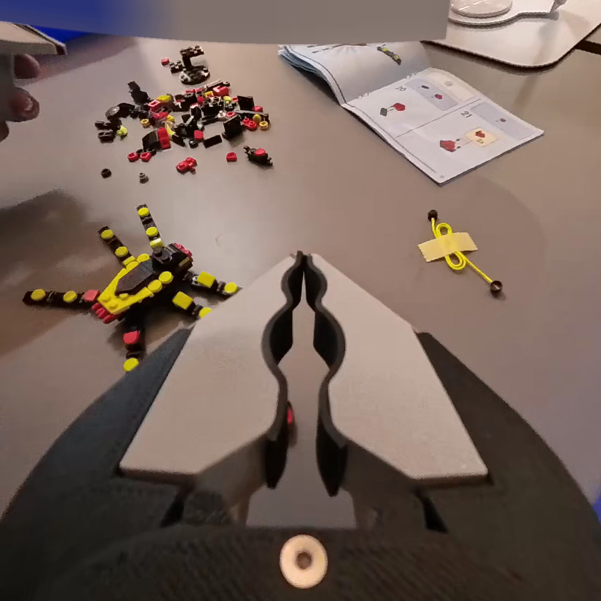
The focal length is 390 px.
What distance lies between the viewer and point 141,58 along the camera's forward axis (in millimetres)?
450

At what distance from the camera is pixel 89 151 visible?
1.165ft

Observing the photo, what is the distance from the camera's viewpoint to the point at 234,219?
28.7 cm

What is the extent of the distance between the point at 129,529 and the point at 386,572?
0.036 m

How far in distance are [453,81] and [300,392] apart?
0.315 meters

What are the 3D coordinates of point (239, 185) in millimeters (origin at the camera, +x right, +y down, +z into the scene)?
(-48, -92, 307)

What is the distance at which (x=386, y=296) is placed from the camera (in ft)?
0.772

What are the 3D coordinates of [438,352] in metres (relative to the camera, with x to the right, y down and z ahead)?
(0.032, 0.012, 0.089)

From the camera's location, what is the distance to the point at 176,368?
0.085m

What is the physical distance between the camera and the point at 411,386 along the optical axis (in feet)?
0.263

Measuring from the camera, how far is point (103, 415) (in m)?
0.075

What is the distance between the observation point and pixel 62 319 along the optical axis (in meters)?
0.253

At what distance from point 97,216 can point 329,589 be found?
1.046 feet

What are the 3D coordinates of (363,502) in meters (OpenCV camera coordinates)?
(0.012, 0.038, 0.075)

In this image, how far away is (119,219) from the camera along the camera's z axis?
0.301m

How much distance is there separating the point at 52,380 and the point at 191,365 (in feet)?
0.623

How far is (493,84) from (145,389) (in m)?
0.399
